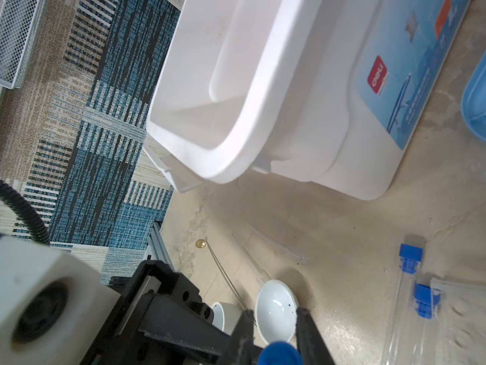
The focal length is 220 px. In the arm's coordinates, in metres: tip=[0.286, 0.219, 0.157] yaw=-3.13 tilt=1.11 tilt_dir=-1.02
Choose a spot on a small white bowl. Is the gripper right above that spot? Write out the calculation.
Small white bowl: pixel (277, 303)
Spot straight below the gripper: (397, 311)
Error right in the picture ≈ -0.133 m
Error up in the picture ≈ 0.006 m
Picture right, in the arm's axes = (cos(yaw), sin(yaw)) = (cos(-3.13), sin(-3.13)) = (-1.000, -0.012)
Picture up, in the arm's axes = (-sin(yaw), cos(yaw)) = (0.012, -1.000)
Move = error right × picture right + error up × picture up = -0.133 × (-1.000, -0.012) + 0.006 × (0.012, -1.000) = (0.133, -0.004) m
Goal = tip + move = (0.286, 0.219) + (0.133, -0.004) = (0.419, 0.215) m
Distance to move = √(0.133² + (-0.004)²) = 0.133 m
Lined up (within 0.02 m)? 0.133 ≥ 0.02, so no
